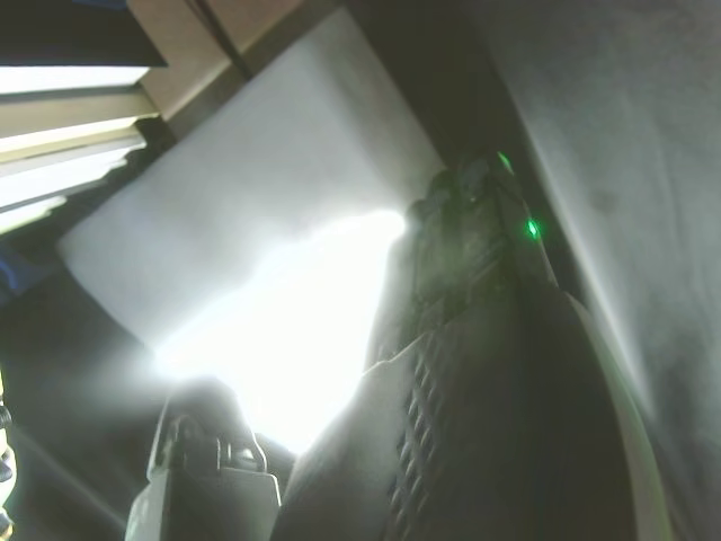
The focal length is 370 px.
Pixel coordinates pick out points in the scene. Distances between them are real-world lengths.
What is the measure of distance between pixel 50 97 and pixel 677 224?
37.3 cm

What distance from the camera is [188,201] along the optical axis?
41.4cm

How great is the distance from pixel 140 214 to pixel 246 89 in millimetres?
212

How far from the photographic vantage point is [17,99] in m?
0.197

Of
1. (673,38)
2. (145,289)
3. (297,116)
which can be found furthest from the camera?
(145,289)

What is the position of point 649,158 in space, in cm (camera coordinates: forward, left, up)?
(19.8, -14.2, 7.0)

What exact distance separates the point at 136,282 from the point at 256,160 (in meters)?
0.255

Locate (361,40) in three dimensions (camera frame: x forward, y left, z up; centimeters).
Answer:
(33.1, 2.2, 22.2)

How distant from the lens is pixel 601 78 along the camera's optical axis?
0.194 m

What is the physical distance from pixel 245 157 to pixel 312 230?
0.097m

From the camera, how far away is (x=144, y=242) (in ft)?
1.490

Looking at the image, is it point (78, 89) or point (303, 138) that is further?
point (303, 138)

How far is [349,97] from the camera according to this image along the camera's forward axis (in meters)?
0.333

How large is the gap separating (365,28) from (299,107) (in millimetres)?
91

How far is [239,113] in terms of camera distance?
355 mm

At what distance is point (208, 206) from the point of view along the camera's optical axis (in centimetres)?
41.0

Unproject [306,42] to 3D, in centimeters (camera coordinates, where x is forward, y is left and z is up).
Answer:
(30.9, 6.6, 20.5)

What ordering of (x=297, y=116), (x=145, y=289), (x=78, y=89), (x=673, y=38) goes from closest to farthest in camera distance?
(x=673, y=38), (x=78, y=89), (x=297, y=116), (x=145, y=289)

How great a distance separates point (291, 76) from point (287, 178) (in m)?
0.091

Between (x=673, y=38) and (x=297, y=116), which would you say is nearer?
(x=673, y=38)

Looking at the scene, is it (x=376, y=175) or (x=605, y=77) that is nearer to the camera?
(x=605, y=77)

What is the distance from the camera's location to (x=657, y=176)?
202 mm

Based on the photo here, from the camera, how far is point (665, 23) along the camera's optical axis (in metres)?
0.151
